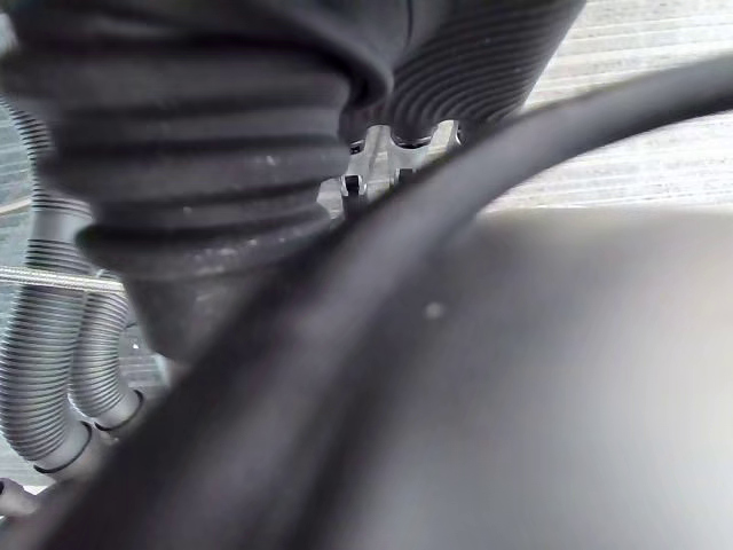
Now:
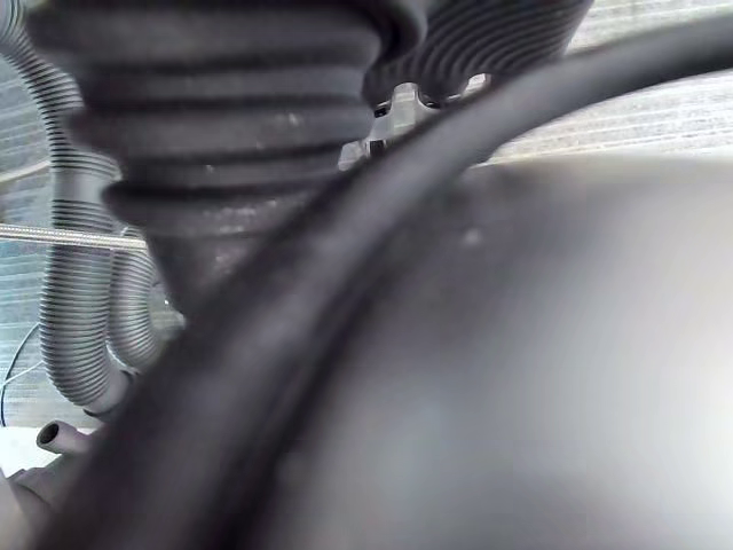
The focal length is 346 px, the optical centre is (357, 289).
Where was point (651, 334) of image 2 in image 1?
out of view
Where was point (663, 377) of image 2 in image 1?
out of view
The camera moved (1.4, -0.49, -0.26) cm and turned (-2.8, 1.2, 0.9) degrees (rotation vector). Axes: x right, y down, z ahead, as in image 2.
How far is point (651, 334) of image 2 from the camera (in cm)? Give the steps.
In image 1: out of view, so can't triangulate
Estimated depth ≈ 6.4 cm
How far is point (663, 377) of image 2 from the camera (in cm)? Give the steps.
In image 1: out of view, so can't triangulate
Estimated depth ≈ 6.0 cm
